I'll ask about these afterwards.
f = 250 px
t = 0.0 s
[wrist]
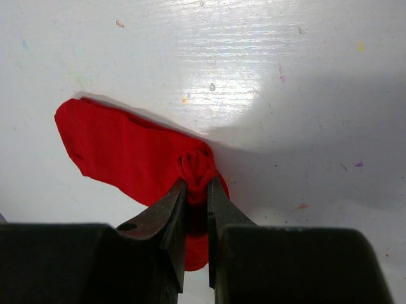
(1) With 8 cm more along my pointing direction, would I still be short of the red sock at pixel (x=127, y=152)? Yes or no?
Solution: No.
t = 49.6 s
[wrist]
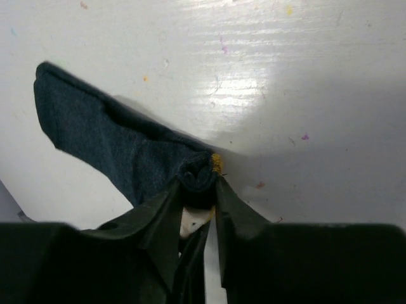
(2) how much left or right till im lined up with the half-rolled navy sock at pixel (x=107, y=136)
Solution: 6.7 cm left, more or less.
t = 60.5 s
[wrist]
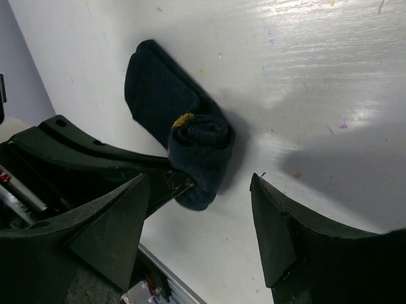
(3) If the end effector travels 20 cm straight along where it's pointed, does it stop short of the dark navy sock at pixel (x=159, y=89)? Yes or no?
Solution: No.
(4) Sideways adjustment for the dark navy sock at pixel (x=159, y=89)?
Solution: Just about 3.4 cm left.
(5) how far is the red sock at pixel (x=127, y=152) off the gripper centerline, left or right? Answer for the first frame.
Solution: 5.5 cm left, roughly.
